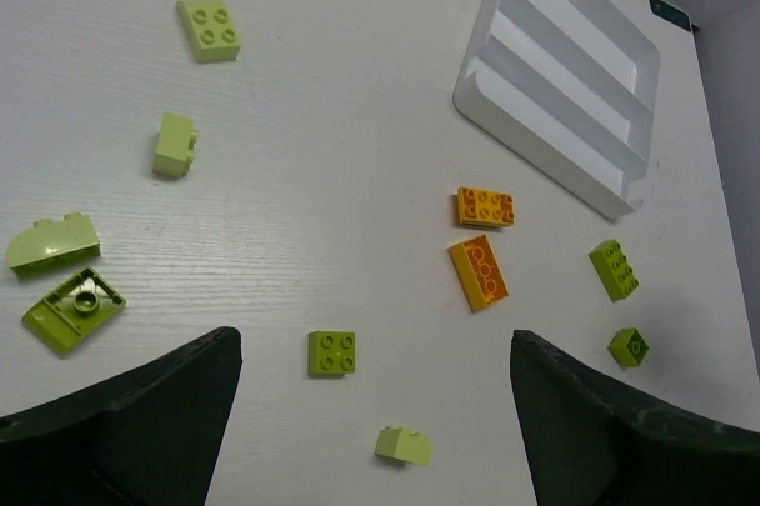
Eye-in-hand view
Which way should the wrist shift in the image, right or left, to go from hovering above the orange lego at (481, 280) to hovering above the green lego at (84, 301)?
Left
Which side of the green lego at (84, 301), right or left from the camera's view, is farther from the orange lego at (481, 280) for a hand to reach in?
Left
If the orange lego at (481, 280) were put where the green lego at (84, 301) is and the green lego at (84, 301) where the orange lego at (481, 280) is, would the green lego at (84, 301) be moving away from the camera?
Yes
